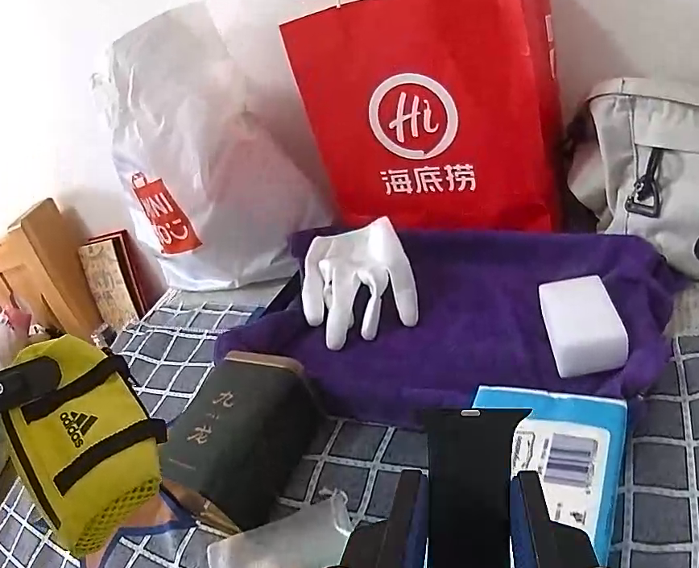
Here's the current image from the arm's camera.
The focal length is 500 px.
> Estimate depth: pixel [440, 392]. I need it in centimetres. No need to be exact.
32 cm.
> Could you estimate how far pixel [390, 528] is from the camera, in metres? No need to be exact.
Its depth is about 0.09 m.
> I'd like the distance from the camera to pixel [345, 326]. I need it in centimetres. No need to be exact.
Approximately 43 cm.
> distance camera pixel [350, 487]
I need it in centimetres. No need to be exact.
It's about 32 cm away.
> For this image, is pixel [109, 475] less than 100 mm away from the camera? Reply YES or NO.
NO
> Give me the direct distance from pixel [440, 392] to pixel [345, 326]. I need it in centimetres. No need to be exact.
Estimated: 14 cm.
